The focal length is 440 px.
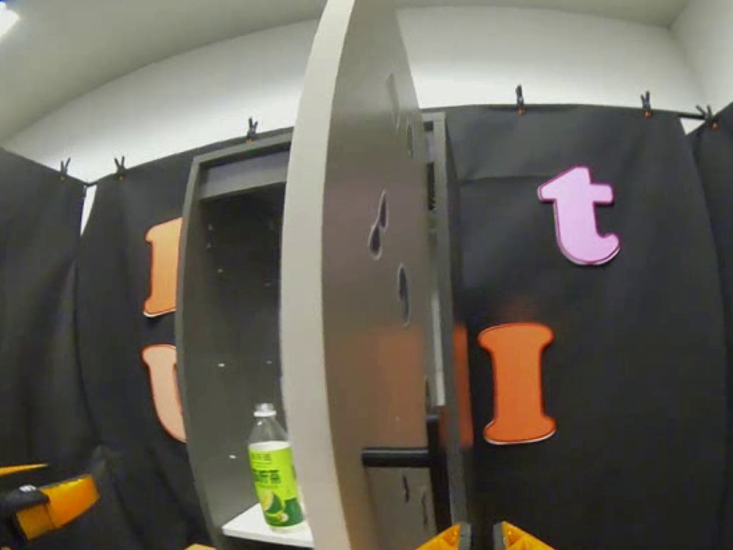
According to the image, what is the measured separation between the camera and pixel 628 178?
1.041 meters

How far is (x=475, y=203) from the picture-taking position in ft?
3.552

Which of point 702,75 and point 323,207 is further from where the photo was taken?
point 702,75

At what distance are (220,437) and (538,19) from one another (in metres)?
2.255

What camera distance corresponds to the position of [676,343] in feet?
2.837

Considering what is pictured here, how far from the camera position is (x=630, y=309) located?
92.1cm

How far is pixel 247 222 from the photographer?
78.4 cm

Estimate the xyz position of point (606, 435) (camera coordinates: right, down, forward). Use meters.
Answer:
(0.572, 0.440, 0.841)

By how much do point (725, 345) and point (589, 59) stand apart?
1510 millimetres

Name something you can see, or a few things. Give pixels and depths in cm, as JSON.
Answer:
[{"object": "bottle", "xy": [274, 482], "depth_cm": 51.7}, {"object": "door", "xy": [349, 309], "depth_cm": 16.8}]

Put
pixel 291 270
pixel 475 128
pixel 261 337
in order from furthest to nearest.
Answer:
pixel 475 128 → pixel 261 337 → pixel 291 270

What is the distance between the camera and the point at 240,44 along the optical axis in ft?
6.389

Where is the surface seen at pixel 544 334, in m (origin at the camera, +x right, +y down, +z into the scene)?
(0.429, 0.160, 0.958)

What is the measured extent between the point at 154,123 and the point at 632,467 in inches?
96.85

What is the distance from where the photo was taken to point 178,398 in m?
1.109

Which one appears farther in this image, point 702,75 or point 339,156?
point 702,75

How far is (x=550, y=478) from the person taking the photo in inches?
33.37

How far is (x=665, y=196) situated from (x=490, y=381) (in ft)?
2.567
